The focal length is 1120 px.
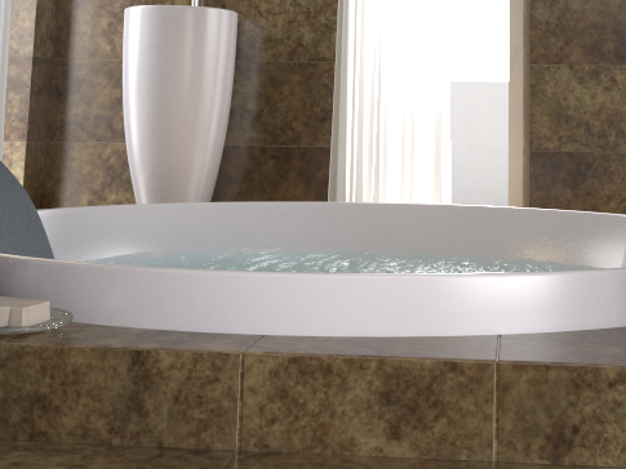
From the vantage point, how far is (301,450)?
1.56 metres

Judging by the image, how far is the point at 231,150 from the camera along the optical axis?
484 cm

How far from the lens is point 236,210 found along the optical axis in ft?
10.9

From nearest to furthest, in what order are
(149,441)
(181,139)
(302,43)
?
1. (149,441)
2. (181,139)
3. (302,43)

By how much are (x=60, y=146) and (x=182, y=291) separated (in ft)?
11.2

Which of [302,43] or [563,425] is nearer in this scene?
[563,425]

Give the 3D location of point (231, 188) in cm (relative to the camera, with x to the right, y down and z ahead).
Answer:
(-34, -20, 485)

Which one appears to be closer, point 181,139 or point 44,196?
point 181,139

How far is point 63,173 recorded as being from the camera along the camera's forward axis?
4982mm

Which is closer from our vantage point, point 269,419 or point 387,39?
point 269,419

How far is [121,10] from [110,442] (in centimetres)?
355

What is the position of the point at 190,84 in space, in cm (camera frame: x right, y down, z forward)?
(-48, -58, 443)

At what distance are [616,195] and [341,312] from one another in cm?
314

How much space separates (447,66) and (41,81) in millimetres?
1729

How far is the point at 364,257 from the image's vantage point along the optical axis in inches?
123

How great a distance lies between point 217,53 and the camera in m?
4.47

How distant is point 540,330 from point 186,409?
519 mm

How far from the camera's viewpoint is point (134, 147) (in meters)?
4.53

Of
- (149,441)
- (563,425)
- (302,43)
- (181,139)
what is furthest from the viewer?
(302,43)

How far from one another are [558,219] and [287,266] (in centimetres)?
78

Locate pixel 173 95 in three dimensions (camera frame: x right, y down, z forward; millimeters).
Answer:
(-546, -537, 4426)

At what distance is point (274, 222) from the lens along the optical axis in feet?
10.9

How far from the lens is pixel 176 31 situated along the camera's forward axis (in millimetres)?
4389
